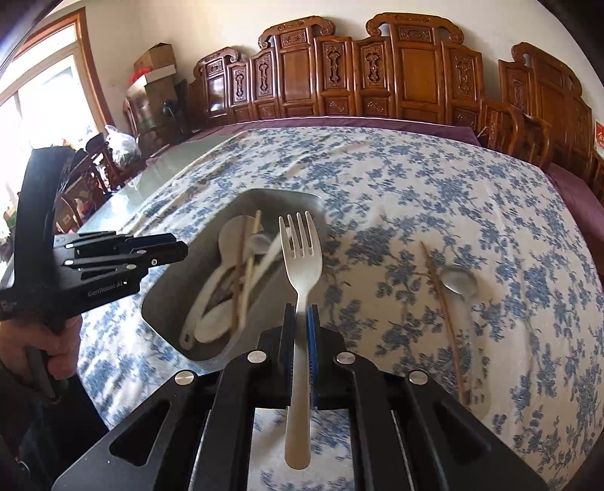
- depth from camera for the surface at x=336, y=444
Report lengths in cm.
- 13.0 cm.
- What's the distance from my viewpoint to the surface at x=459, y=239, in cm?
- 24.3 cm.
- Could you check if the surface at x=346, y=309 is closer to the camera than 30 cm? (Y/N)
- Y.
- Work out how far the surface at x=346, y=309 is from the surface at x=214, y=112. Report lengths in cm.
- 190.1 cm.
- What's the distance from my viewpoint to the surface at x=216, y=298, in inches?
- 9.0 in.
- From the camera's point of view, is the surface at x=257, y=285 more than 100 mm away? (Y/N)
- Y.
